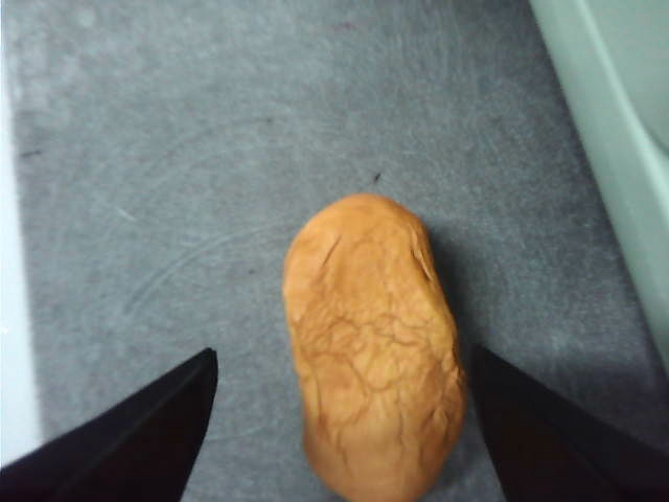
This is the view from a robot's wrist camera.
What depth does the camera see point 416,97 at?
19.0 centimeters
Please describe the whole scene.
An elongated, orange-brown object with a creased and cracked surface rests on a scuffed grey surface. Two dark gripper fingers reach in from the lower part of the view, one on each side of the object. A pale green object runs along the right side, and a whitish strip is visible along the left edge.
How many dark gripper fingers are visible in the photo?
Two dark gripper fingers are visible.
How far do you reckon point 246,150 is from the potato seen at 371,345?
10.4 centimeters
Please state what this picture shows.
The picture shows an orange-brown, wrinkled, potato-like object lying on a grey surface, with dark gripper fingers on either side of it.
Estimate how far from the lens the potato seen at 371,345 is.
12.6 centimeters
